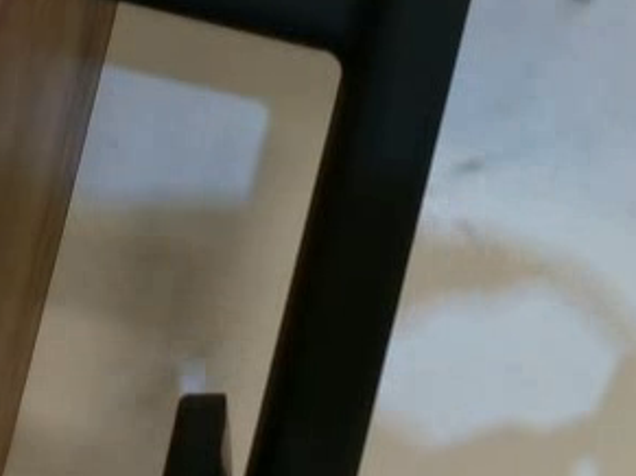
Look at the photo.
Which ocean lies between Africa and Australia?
The Indian Ocean
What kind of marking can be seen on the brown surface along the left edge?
It has fine lines running along it, like wood grain.
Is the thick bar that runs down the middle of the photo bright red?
No, it's black.
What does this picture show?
It is a blurry close-up of a thick dark bar slanting across a pale, shiny surface with bright reflections, with a brown wood-like strip at the left.
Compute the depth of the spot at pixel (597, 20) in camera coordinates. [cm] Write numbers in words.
Twenty-six centimetres
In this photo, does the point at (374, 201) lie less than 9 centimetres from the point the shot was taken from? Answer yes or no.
No
